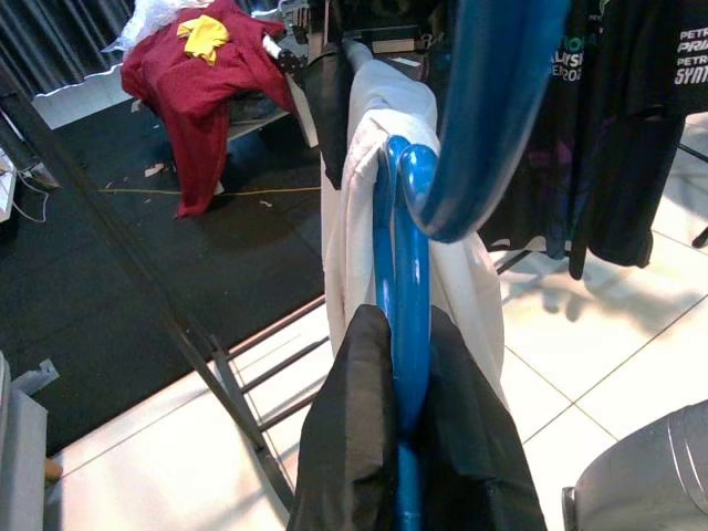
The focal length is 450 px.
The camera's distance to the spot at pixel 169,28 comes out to 165 cm.
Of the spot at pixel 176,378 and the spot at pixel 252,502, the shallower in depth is the spot at pixel 252,502.
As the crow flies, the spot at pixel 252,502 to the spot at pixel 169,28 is 164 cm.
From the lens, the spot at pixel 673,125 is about 70 cm away.
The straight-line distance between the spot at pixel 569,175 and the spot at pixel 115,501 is 112 cm.
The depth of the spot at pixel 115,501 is 91 cm.
